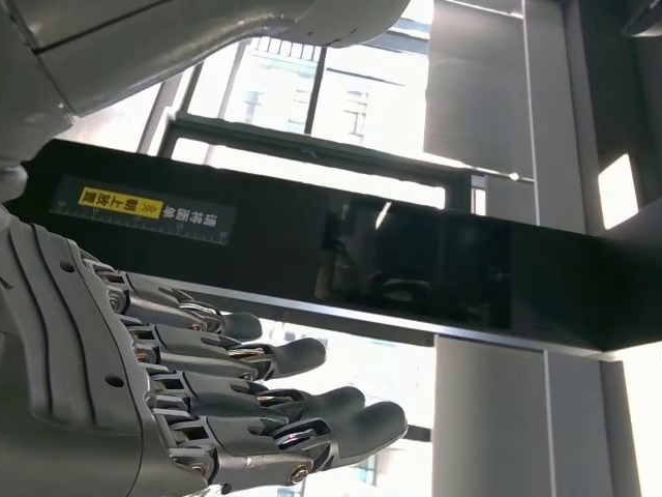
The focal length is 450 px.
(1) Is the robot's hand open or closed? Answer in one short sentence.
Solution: The hand is open, with its fingers stretched out.
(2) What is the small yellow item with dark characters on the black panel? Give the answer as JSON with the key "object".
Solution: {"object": "label"}
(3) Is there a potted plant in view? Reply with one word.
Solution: No
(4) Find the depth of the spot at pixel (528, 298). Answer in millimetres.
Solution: ~561 millimetres
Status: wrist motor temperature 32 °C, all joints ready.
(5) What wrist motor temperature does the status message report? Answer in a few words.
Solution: 32 °C
